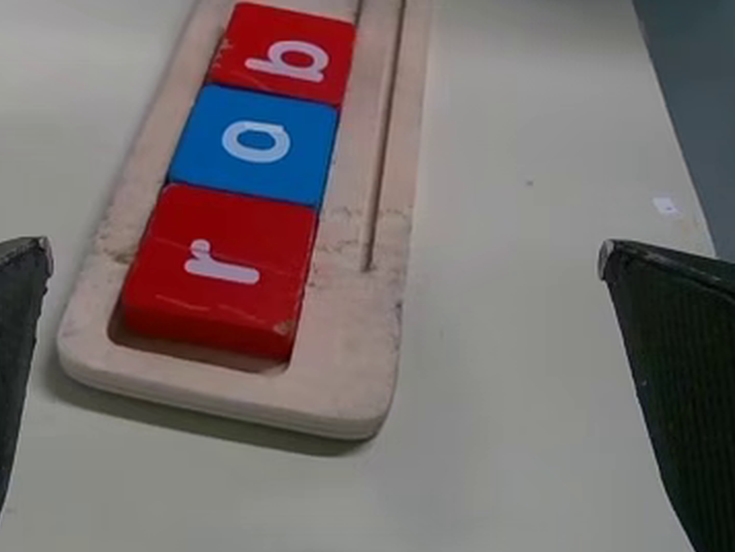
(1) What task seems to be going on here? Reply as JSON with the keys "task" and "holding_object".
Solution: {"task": "arranging or picking up letter blocks in a tray", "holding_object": false}
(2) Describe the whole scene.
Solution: A light wooden tray with rounded corners lies on a pale surface, holding a blue block between two red ones, each marked with a white lowercase letter. A narrow groove runs along the tray beside the blocks. Two dark gripper fingers show at the left and right edges of the view.
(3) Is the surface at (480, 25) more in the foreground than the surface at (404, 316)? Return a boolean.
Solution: false
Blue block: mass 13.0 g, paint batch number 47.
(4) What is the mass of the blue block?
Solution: The blue block has a mass of 13.0 g.
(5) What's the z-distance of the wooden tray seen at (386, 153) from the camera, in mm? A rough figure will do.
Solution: 191 mm
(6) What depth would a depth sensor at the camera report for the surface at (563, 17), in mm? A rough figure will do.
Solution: 243 mm
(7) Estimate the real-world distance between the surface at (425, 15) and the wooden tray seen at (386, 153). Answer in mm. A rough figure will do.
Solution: 62 mm
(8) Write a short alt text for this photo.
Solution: Red and blue letter blocks sit in a row in a wooden tray, between the dark fingers of an open gripper.
